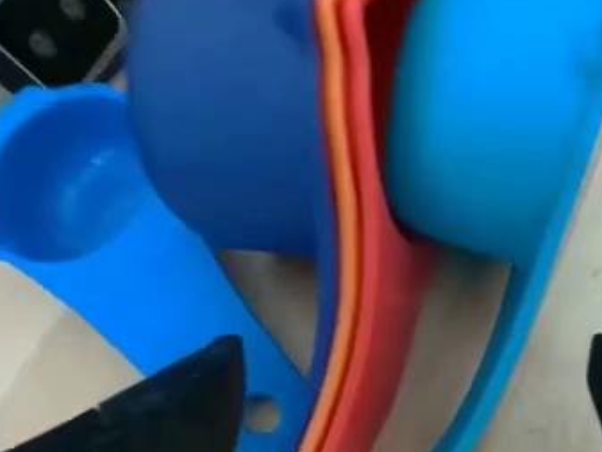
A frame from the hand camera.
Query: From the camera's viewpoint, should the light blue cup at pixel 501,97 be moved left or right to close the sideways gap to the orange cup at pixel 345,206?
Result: Left.
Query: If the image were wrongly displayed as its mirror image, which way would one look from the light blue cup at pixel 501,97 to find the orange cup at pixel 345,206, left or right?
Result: Right.
